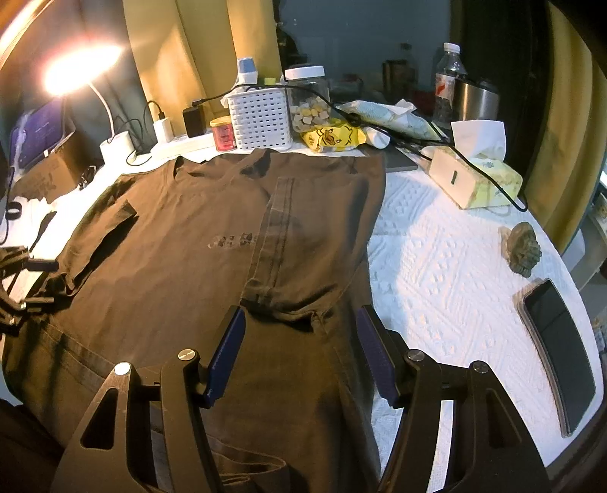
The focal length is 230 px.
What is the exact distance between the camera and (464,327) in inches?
5.57

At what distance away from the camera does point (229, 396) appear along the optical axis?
0.12m

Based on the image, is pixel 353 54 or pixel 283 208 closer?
pixel 283 208

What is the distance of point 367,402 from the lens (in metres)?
0.11

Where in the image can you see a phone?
(557, 352)

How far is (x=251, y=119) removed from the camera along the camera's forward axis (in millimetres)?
334

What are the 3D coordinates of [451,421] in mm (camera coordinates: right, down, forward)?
(99, 114, 96)

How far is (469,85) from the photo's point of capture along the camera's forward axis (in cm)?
22.7

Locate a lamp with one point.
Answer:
(75, 72)

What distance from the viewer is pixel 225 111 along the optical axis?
430mm

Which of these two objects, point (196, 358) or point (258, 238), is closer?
point (196, 358)

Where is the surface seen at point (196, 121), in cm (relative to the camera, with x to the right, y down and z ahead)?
(-21.5, -26.0, 40.0)

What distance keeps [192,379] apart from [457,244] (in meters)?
0.24

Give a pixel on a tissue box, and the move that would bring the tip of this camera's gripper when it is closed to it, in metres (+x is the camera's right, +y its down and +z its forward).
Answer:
[474,178], offset (0.196, -0.114, 0.073)

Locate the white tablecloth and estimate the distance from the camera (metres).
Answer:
(436, 266), 0.185 metres

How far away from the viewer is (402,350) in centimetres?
7.7

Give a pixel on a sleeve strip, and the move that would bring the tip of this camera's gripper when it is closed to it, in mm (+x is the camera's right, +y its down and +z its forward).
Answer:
(273,235), offset (-26, -48, 87)

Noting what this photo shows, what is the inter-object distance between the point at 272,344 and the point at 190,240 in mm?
146

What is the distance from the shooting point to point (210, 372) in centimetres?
6.7

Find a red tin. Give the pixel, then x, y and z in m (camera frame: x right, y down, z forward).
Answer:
(224, 133), at (-0.140, -0.210, 0.378)

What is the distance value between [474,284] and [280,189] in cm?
23.5

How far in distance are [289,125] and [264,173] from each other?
12.6cm

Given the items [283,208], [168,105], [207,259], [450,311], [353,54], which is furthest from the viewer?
[353,54]
